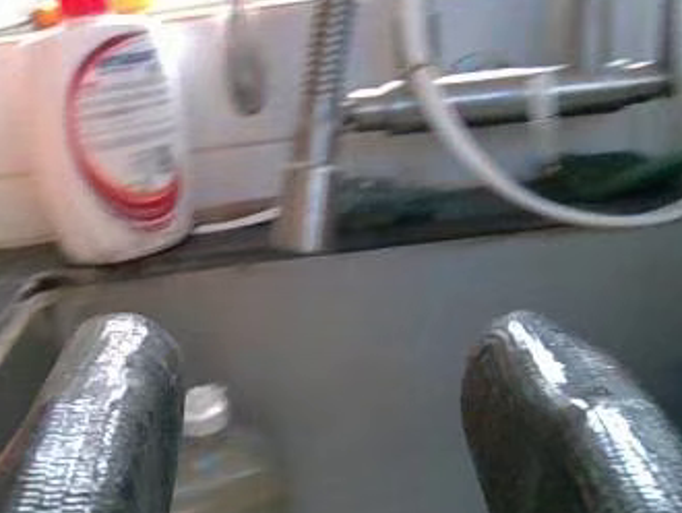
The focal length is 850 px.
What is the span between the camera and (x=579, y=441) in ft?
0.237

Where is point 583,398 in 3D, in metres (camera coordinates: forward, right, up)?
(0.077, 0.022, -0.013)

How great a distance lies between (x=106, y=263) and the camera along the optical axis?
1.526ft

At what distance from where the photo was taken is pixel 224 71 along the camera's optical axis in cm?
50.1

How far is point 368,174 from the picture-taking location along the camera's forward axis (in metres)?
0.496

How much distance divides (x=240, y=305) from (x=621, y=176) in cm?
22.6

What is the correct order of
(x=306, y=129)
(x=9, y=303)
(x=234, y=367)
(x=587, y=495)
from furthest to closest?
(x=234, y=367) → (x=9, y=303) → (x=306, y=129) → (x=587, y=495)

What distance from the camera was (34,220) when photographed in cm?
50.4

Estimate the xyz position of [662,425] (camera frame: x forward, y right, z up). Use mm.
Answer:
(72, 28, -15)

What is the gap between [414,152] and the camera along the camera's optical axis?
488mm

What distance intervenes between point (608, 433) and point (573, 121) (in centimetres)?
46.0

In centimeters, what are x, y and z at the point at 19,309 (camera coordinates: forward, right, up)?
(41.9, -16.9, -2.7)

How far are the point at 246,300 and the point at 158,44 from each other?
15.1 centimetres

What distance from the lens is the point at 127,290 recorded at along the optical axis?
45.6 cm

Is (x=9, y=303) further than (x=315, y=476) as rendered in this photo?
No

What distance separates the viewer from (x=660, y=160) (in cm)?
49.3

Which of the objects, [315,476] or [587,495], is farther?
[315,476]

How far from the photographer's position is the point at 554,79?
46.6 centimetres

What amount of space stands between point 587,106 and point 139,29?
0.822ft

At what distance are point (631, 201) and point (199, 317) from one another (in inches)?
9.85

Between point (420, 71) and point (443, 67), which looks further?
point (443, 67)

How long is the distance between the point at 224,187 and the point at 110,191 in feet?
0.287

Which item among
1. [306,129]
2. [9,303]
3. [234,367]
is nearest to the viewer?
[306,129]
